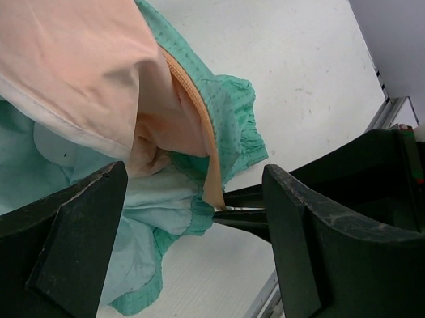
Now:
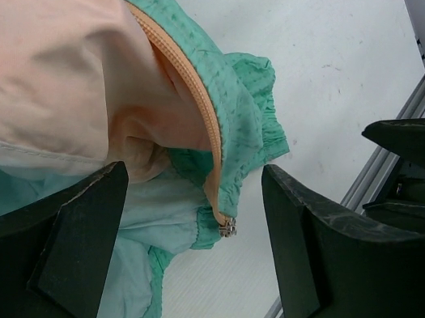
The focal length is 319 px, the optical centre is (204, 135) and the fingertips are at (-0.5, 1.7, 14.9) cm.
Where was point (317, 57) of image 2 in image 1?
[290, 82]
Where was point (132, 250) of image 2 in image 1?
[139, 227]
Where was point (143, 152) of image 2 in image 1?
[149, 151]
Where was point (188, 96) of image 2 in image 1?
[190, 111]
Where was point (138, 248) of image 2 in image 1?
[144, 226]
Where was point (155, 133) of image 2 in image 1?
[158, 137]
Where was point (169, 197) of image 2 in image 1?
[169, 186]
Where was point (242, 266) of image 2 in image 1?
[229, 256]
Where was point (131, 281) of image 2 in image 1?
[139, 249]
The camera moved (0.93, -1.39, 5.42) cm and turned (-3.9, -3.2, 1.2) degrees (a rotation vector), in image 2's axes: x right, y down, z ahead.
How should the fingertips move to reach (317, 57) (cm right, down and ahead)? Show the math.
Same point in image 1: (290, 82)
Lens distortion: small
Corrected for the turn = (290, 82) rotated by (3.9, 3.2, -1.2) degrees = (309, 56)
Disparity in x = 309 − 317 = -8 px, too small to triangulate
Depth by eye ≈ 35.4 cm
Right of the camera ≈ 12.7 cm
Down from the camera ≈ -8.6 cm
From the fingertips = (right, down, depth) − fingertips = (12.7, -8.6, 35.4) − (-0.5, 1.7, 14.9) = (13.2, -10.3, 20.5) cm
Between the fingers? no
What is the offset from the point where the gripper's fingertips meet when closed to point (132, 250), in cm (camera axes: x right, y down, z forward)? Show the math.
Same point in image 1: (139, 227)
Lens distortion: small
Corrected for the turn = (139, 227) rotated by (3.9, 3.2, -1.2) degrees = (160, 204)
Disparity in y = 204 − 250 = -46 px
Pixels from centre = 204 − 135 = 69 px
Depth = (focal length × move down − pixels from centre × move ahead) ÷ disparity = (319 × (-1.39) − 69 × 5.42) ÷ (-46) = (-443.41 − 373.98) ÷ (-46) = -817.39 ÷ (-46) = 17.8 cm
Right of the camera = (x − centre x) × depth ÷ focal length = (132 − 204) × 17.8 ÷ 319 = -4.0 cm
Down from the camera = (y − centre y) × depth ÷ focal length = (250 − 135) × 17.8 ÷ 319 = 6.4 cm
From the fingertips = (right, down, depth) − fingertips = (-4.0, 6.4, 17.8) − (-0.5, 1.7, 14.9) = (-3.5, 4.7, 2.9) cm
Between the fingers? no
